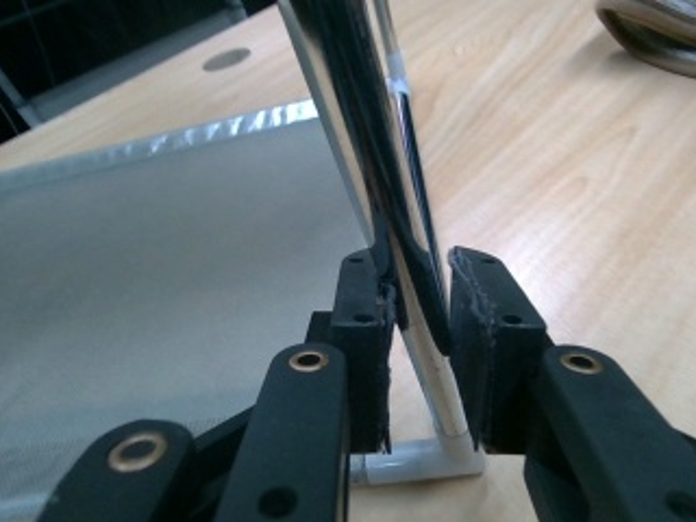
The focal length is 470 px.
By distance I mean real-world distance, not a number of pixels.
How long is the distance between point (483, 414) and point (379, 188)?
0.042 meters

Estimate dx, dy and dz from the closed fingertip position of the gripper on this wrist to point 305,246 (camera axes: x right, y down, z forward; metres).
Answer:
(-0.037, -0.009, 0.128)

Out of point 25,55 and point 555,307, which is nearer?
point 555,307

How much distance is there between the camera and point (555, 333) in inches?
6.61

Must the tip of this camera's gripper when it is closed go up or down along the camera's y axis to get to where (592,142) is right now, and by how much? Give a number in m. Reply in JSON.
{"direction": "up", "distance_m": 0.064}

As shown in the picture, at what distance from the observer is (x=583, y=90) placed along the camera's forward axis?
0.903ft

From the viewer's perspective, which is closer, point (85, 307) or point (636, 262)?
point (636, 262)

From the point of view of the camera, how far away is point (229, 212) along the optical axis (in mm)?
279

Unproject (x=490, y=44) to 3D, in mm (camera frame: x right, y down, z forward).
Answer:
(108, -163, 350)

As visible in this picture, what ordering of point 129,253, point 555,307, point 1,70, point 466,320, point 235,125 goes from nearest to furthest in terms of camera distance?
1. point 466,320
2. point 555,307
3. point 129,253
4. point 235,125
5. point 1,70

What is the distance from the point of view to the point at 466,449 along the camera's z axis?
0.128 metres

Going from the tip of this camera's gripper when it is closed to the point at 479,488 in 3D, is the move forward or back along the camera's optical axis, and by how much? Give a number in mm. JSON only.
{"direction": "forward", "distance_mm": 23}

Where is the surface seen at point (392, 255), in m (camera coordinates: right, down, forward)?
(0.008, -0.001, 0.088)

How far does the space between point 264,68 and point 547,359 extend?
0.421 metres

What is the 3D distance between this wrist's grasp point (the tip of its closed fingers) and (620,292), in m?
0.107

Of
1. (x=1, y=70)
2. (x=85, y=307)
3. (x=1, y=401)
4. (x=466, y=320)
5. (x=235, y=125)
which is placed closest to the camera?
(x=466, y=320)

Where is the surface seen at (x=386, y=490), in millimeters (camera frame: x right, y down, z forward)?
(11, 68, 138)

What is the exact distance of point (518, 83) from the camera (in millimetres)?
300

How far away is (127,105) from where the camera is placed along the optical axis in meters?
0.450

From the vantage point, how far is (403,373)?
0.173 m

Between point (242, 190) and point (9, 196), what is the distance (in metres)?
0.206

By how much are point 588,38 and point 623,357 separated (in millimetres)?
263

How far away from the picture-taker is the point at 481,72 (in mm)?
322

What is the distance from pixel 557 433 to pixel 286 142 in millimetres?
289

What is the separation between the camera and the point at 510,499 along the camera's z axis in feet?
0.428

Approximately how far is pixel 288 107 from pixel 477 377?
1.033 ft

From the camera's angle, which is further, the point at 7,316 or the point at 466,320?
the point at 7,316
